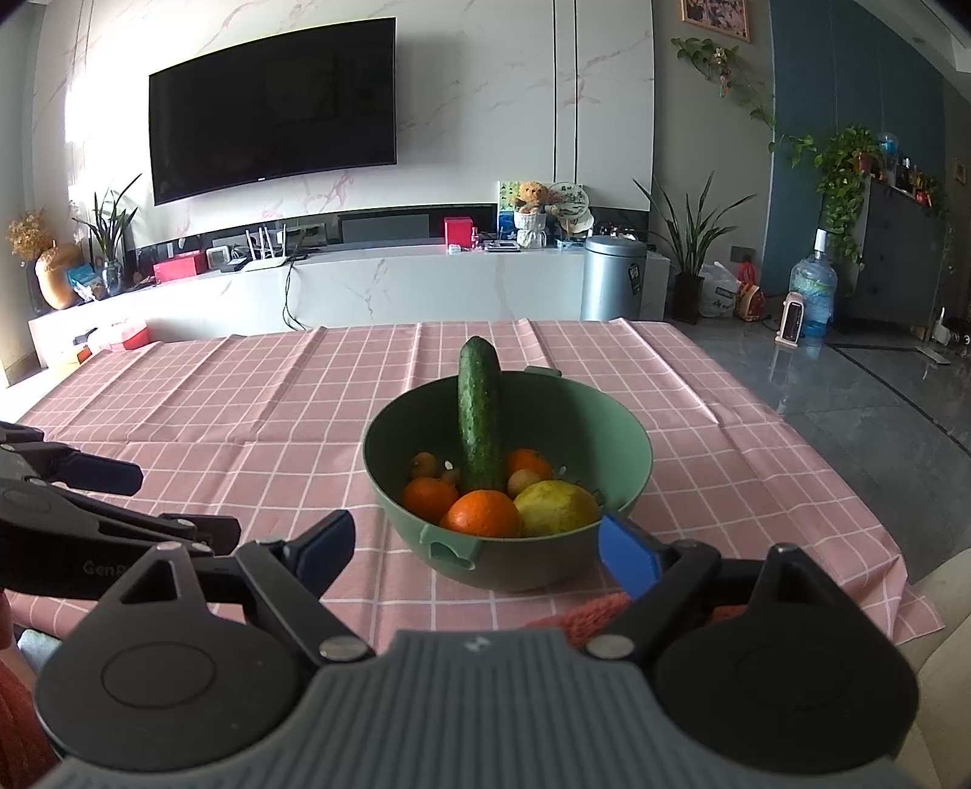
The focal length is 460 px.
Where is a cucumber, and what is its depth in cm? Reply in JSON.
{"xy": [480, 431], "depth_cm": 34.0}
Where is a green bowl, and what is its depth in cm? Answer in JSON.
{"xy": [571, 423], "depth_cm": 37.8}
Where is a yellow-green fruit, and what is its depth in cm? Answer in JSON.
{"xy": [551, 505], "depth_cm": 27.5}
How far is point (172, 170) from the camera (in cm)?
155.0
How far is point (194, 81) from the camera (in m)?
1.347
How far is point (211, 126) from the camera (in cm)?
148.6
